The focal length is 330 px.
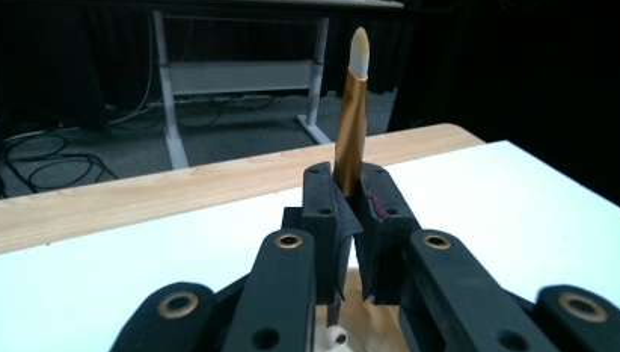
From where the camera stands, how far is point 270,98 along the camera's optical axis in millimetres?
2223

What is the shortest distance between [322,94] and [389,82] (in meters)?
0.591

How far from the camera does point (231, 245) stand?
0.286 metres

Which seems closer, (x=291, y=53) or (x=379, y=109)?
(x=291, y=53)

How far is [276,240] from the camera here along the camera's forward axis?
0.072m

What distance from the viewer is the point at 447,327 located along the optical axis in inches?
2.12

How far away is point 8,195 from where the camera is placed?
1244 mm

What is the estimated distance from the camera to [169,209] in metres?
0.337

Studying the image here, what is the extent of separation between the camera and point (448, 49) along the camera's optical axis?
1.271 m

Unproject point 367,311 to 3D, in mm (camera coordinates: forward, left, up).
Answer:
(193, -34, -80)

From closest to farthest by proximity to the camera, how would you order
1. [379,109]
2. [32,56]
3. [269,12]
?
[269,12] < [32,56] < [379,109]

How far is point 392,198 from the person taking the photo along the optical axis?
87 millimetres

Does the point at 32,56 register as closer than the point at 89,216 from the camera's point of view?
No

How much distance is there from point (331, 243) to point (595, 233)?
42.3 centimetres

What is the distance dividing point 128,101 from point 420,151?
62.35 inches

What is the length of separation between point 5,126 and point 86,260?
1.732 m

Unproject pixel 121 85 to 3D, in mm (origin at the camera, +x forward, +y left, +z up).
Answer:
(1543, 892, 429)
